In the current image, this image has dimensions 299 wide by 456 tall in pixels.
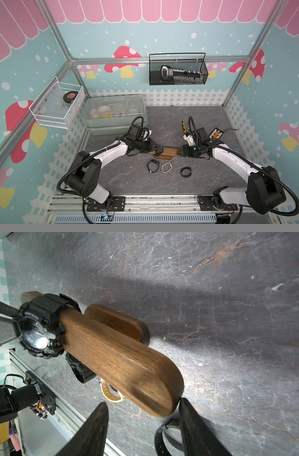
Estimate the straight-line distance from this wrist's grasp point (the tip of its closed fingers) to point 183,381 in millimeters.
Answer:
38

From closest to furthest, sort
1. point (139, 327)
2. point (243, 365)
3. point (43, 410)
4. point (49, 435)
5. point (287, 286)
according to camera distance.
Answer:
point (287, 286) < point (243, 365) < point (139, 327) < point (43, 410) < point (49, 435)

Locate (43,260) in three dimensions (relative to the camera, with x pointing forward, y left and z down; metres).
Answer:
(0.283, 0.260, -0.190)

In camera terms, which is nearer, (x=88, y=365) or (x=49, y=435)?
(x=88, y=365)

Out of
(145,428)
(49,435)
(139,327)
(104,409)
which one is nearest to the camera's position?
(104,409)

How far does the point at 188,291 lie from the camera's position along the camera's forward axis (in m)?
0.150

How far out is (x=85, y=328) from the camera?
0.377ft

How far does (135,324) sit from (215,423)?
15.3 cm

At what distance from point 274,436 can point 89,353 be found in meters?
0.202

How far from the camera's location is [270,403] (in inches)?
5.31

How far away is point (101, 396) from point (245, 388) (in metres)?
0.243

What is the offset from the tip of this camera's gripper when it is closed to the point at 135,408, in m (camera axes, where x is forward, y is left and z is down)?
(0.124, 0.019, 0.056)

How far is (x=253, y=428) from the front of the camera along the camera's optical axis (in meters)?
0.144

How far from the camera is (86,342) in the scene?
117mm

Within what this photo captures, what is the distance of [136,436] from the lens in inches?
9.03

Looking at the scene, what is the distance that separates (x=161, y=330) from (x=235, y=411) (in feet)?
0.401

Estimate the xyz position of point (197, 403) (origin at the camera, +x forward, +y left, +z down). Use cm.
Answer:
(16.8, -6.1, 7.1)

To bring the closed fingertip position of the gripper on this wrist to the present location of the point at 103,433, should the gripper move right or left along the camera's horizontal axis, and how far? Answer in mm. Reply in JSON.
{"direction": "left", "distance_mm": 26}

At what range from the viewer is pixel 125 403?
0.755 ft

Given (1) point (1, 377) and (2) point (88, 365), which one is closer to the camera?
(2) point (88, 365)

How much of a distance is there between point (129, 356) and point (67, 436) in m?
0.431

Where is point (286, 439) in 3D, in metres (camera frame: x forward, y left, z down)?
(0.134, -0.132, 0.086)

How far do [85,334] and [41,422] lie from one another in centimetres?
57.0

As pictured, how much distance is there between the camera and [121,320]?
6.99 inches

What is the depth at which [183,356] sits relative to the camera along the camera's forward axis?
0.546 ft

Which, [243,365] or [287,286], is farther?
[243,365]

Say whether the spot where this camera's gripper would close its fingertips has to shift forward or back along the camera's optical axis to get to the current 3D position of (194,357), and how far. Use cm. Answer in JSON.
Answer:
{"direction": "forward", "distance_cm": 6.4}
